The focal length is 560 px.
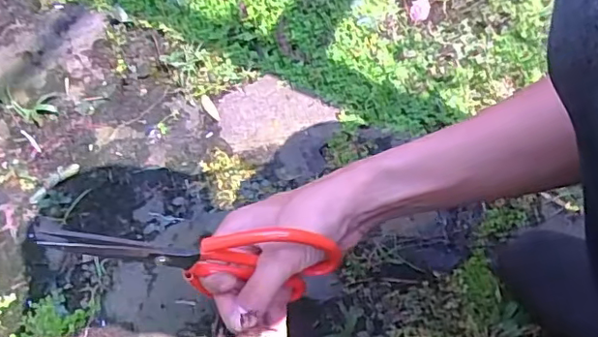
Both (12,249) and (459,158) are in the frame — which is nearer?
(459,158)

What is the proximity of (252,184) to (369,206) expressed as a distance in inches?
9.00

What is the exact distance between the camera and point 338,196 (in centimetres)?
38.7

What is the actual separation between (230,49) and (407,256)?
323mm

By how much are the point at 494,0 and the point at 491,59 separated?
0.101m

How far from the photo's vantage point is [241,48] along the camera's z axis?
0.684 metres

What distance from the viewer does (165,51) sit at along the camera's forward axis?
2.218 ft

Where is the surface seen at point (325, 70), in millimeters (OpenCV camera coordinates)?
(32, -117, 666)

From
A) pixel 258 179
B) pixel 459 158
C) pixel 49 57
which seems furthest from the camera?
pixel 49 57

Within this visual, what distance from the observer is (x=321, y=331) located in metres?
0.526

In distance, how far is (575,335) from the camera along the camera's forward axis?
52.0 cm

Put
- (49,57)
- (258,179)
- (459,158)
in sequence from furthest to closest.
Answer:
(49,57) → (258,179) → (459,158)

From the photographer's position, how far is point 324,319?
534 millimetres

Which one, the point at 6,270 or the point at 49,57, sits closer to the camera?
the point at 6,270

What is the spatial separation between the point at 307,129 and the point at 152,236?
7.95 inches

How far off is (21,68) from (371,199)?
0.481 metres

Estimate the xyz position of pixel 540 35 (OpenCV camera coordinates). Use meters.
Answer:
(0.296, -0.163, 0.686)

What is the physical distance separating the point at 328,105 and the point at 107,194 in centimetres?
25.9

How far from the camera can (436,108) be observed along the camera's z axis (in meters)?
0.639

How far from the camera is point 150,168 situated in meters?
0.605

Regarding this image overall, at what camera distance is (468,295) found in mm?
538

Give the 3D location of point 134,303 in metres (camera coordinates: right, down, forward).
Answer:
(-0.159, 0.130, 0.542)

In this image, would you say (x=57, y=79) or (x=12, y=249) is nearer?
(x=12, y=249)
